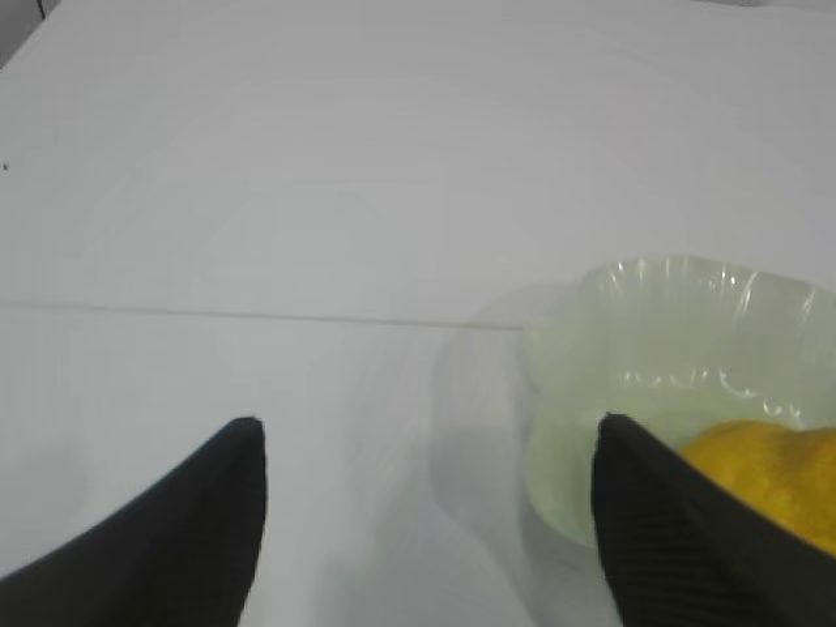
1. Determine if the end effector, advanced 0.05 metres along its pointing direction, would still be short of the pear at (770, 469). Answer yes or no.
yes
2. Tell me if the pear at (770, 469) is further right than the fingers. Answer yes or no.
yes
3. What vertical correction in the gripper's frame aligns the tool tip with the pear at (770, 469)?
down 0.073 metres
